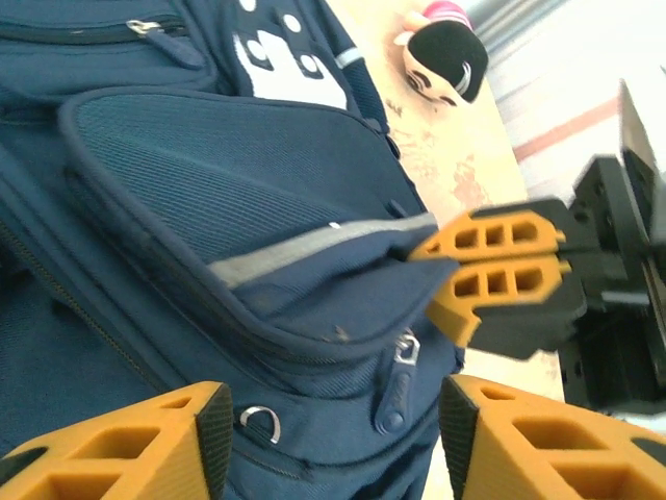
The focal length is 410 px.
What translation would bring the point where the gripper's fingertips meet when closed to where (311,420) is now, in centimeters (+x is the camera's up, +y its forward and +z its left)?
(-2.3, 4.4, 0.8)

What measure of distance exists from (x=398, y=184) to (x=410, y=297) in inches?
7.61

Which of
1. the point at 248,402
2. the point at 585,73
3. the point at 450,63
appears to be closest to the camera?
the point at 248,402

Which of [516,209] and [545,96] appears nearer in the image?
[516,209]

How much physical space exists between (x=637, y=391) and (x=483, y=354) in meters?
0.343

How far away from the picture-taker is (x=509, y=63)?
78.7 cm

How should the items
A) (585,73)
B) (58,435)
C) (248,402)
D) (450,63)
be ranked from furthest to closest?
(585,73) > (450,63) > (248,402) > (58,435)

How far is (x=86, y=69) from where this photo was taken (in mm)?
190

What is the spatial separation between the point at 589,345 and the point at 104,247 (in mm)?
184

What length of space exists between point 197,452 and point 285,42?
283 millimetres

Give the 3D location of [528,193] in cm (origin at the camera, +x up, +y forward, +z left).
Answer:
(10.8, 77.1, -37.7)

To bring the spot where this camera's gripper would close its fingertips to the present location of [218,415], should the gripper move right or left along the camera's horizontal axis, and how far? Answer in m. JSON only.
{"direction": "left", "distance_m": 0.025}

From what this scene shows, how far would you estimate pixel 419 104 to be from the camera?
55.8 cm

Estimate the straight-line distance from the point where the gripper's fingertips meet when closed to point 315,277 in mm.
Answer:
55

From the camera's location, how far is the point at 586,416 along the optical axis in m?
0.070

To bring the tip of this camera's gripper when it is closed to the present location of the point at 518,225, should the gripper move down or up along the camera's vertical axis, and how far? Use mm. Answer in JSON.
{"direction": "up", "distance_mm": 45}

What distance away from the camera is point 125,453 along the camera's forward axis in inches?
2.86

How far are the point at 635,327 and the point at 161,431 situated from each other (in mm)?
161

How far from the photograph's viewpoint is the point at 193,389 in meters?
0.085

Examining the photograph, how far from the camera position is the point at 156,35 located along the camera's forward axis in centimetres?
21.6

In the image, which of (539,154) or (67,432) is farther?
(539,154)

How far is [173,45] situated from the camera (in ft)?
0.721

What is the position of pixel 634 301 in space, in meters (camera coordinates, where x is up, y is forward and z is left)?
(-0.018, 0.140, -0.105)

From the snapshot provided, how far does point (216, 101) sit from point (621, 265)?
0.629 ft

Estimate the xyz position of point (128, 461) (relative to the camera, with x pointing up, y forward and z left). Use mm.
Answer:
(-31, 60, 30)

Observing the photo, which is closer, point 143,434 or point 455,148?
point 143,434

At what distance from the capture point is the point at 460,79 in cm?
50.6
